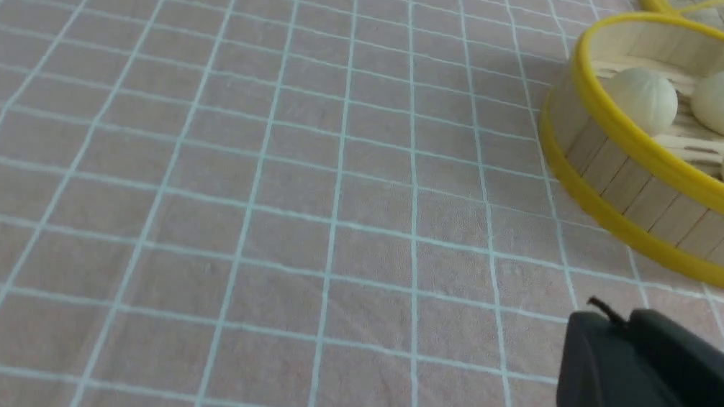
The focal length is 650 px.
Prompt: The point at (244, 13) is how far from the point at (348, 144) in m? Just the number.
Response: 0.158

Prompt: What's the z-distance of the point at (646, 316) from the camera in m? Just the number.
Response: 0.111

Prompt: Let me know the depth of the point at (159, 234). In m, please. Just the number.
Response: 0.339

Prompt: From where this photo was taken, how far away is the point at (348, 144) in m? Just the number.
Response: 0.424

Prompt: Guess how far the point at (132, 100) is from the lens. In m, please. Just the number.
Response: 0.406

Prompt: Kindly provide the distance between the point at (159, 234) and the point at (32, 157). In m, please. Just the number.
Response: 0.086

Prompt: Looking at this photo, what's the depth of the point at (32, 157) in m? Just the number.
Response: 0.355

Prompt: Find the distance between the point at (633, 270) and the camera. In m, please. Just the number.
Response: 0.406

